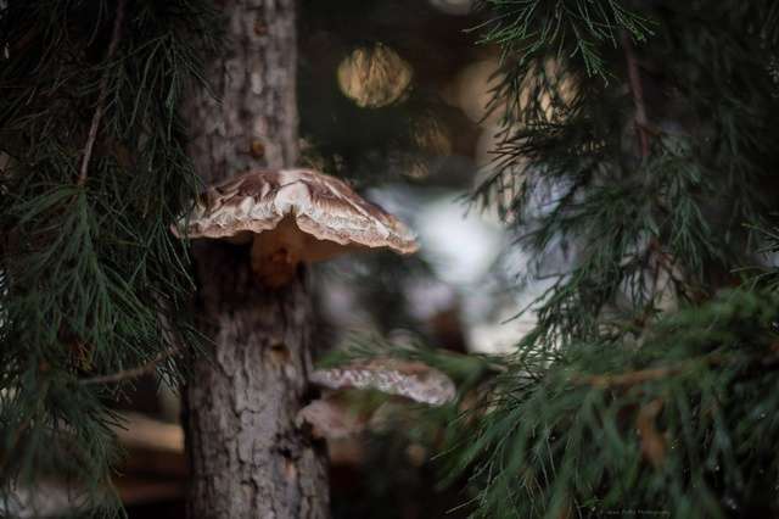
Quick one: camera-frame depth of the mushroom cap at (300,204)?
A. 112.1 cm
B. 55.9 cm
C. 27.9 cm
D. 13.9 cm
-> B
